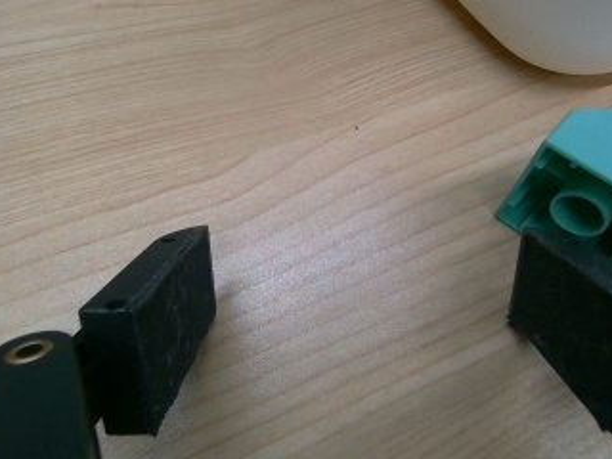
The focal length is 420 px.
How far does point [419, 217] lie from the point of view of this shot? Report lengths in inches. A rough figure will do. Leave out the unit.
5

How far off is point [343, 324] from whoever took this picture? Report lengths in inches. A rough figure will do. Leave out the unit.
4

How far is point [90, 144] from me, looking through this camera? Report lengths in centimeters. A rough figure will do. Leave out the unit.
13

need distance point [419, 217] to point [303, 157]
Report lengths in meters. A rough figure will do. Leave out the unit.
0.04

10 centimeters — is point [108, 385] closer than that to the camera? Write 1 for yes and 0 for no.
1

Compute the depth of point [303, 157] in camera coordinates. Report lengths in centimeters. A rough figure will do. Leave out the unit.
13

